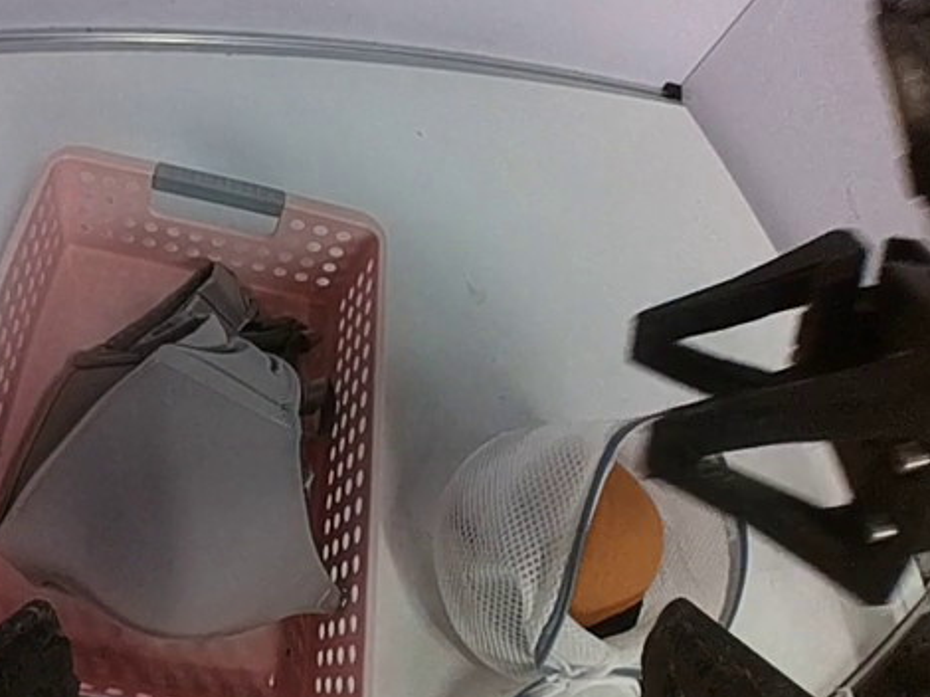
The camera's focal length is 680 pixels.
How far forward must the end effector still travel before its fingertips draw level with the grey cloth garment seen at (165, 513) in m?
about 0.156 metres
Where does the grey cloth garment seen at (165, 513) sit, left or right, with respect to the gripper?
left
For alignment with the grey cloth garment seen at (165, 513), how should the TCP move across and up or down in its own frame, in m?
left 0.089 metres, then down 0.120 metres
